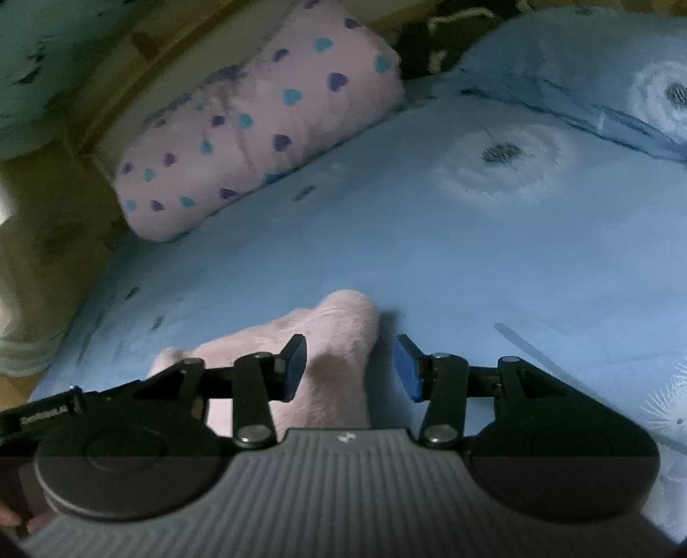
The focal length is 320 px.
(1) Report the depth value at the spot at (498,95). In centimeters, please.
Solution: around 47.3 cm
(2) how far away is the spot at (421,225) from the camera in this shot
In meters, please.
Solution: around 0.315 m
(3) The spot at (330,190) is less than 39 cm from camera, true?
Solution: no
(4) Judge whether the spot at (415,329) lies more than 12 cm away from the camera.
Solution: yes
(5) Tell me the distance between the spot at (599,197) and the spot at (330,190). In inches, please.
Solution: around 16.2 in
